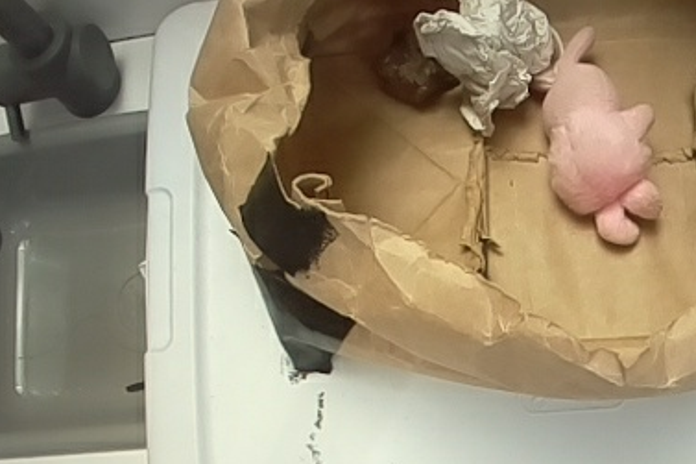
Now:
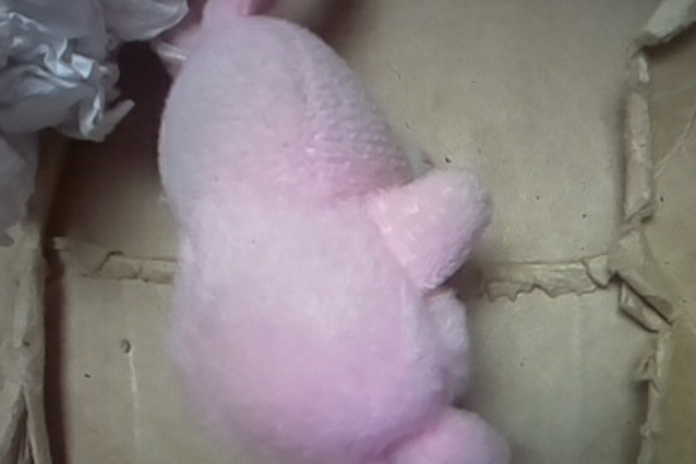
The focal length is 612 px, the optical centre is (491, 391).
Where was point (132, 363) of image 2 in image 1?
[514, 189]
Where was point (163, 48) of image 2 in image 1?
[538, 78]
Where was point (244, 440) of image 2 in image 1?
[585, 179]
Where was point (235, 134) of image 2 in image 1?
[583, 92]
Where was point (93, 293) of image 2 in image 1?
[498, 165]
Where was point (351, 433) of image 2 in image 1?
[619, 175]
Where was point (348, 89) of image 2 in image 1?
[610, 82]
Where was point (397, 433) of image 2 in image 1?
[631, 178]
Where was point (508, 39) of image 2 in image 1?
[647, 75]
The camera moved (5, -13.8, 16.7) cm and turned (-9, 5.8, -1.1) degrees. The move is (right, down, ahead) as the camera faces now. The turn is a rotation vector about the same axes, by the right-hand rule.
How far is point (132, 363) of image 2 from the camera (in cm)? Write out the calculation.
Match in image 1: (514, 189)
Lens distortion: too large to triangulate
Estimated depth ≈ 10.8 cm
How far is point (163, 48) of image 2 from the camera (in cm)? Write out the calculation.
Match in image 1: (538, 78)
Lens distortion: too large to triangulate
Estimated depth ≈ 9.0 cm
